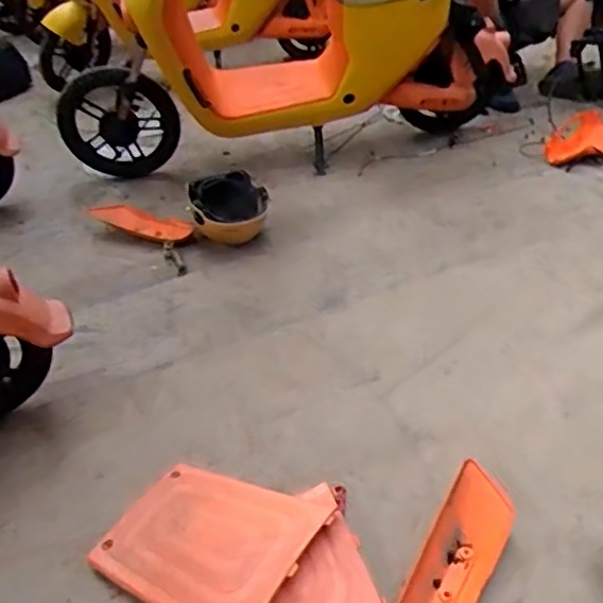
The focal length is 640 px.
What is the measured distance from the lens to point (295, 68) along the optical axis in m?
2.160

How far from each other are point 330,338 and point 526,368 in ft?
1.439

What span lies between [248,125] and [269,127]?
0.262 ft

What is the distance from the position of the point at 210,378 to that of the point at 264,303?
12.98 inches

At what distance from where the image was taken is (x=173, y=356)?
1.497 metres

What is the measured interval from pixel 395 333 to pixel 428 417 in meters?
0.270

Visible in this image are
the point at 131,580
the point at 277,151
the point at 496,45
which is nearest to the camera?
the point at 131,580

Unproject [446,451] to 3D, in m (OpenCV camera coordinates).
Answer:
(0.276, 0.286, 1.214)

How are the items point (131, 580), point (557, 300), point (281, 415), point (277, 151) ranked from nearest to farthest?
1. point (131, 580)
2. point (281, 415)
3. point (557, 300)
4. point (277, 151)

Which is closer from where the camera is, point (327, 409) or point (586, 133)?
point (327, 409)

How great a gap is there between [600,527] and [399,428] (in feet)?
1.272

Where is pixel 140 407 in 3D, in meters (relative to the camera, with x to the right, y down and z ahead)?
(-0.331, 0.217, 1.321)

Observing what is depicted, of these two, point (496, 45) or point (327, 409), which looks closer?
point (327, 409)

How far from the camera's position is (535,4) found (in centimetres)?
257.2

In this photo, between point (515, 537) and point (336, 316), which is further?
point (336, 316)

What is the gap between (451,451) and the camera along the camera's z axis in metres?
1.211

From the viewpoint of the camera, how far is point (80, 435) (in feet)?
4.236

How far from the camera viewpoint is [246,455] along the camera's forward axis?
4.063 feet

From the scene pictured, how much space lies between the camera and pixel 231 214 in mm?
1759

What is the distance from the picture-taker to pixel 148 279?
174.2cm

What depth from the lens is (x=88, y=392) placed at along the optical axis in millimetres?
1401

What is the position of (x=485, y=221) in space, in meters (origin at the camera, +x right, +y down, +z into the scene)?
(0.544, -0.237, 1.883)

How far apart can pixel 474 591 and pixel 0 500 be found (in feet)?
2.759
